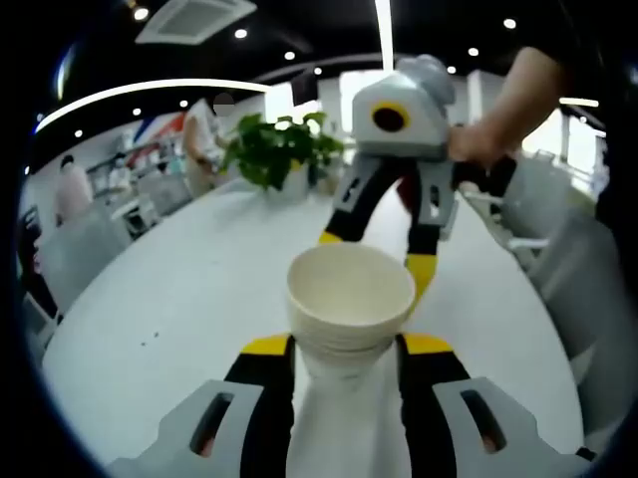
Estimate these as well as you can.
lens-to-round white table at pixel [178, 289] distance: 31 centimeters
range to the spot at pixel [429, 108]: 12 centimeters
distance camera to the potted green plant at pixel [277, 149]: 52 centimeters
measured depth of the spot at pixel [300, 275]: 12 centimeters
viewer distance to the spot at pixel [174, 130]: 324 centimeters
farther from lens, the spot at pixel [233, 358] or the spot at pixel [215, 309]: The spot at pixel [215, 309]
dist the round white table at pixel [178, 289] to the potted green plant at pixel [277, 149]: 43 centimeters
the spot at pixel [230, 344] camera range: 22 centimeters
